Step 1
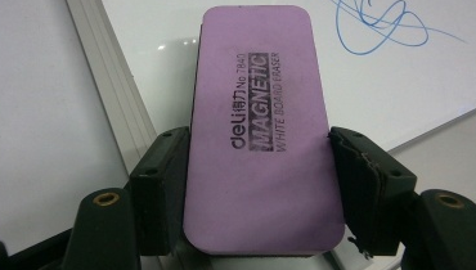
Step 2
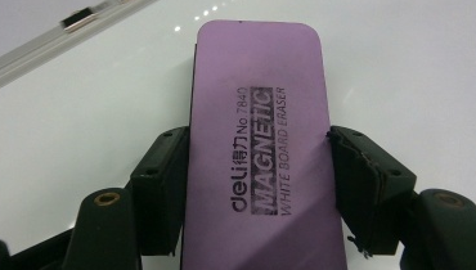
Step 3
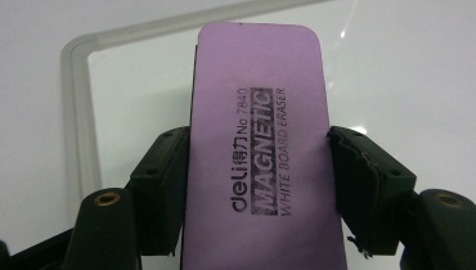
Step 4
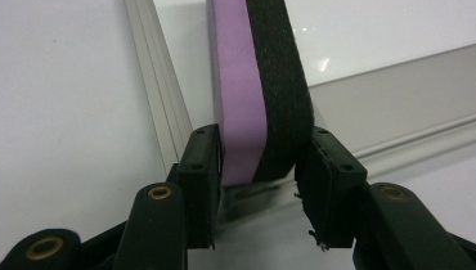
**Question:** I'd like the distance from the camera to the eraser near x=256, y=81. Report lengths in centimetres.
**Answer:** 8.7 cm from the camera.

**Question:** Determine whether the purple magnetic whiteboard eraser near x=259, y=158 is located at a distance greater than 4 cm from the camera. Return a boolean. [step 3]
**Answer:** true

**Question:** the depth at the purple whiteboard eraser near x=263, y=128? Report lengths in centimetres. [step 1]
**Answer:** It's about 9.1 cm away.

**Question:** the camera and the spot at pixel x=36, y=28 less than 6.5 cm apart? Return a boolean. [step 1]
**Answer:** false

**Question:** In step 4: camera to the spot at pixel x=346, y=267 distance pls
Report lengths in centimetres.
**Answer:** About 12.2 cm.

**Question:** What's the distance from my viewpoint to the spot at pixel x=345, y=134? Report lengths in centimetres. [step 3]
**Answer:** About 8.7 cm from the camera.

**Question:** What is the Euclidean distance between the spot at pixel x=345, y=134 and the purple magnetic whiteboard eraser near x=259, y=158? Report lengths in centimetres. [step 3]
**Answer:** Around 2.8 cm.

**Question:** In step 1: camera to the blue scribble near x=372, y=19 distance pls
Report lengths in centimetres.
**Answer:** 22.0 cm or so.

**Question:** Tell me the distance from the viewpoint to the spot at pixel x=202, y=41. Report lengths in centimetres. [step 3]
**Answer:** It's roughly 10.2 cm from the lens.

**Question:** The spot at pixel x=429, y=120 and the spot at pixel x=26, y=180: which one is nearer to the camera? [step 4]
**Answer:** Should be the spot at pixel x=26, y=180.

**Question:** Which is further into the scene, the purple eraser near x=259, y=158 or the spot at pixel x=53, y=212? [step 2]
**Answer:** I'd go with the spot at pixel x=53, y=212.

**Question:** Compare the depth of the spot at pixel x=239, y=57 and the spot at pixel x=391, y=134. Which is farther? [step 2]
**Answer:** The spot at pixel x=391, y=134 is further.

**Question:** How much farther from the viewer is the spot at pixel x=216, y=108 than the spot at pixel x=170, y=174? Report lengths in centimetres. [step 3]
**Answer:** The spot at pixel x=216, y=108 sits 2.2 cm further back.

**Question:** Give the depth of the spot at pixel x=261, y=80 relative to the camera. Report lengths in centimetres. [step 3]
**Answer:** About 9.7 cm.

